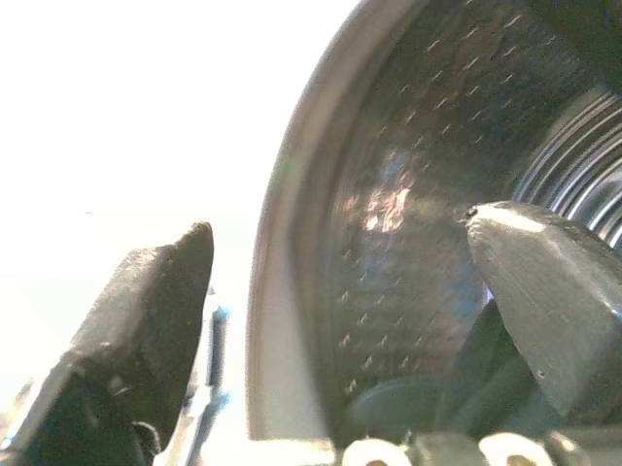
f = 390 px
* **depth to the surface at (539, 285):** 7.3 centimeters.
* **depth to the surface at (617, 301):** 5.8 centimeters.
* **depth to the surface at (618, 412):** 6.0 centimeters.
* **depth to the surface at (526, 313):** 7.9 centimeters.
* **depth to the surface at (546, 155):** 51.3 centimeters.
